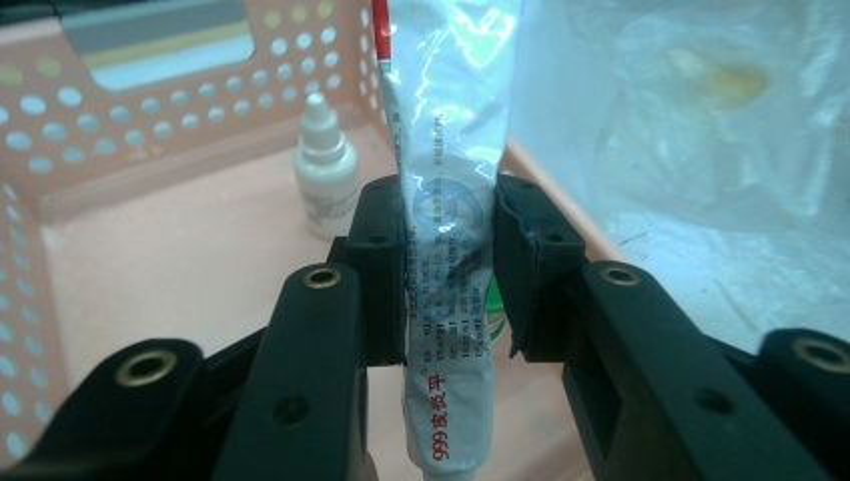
**Question:** What's the camera depth reading for the white dropper bottle? Report lengths in cm. Round it.
**Answer:** Close to 19 cm.

**Question:** What's the grasp width for the white dropper bottle? Report lengths in cm. Round it.
**Answer:** 3 cm, roughly.

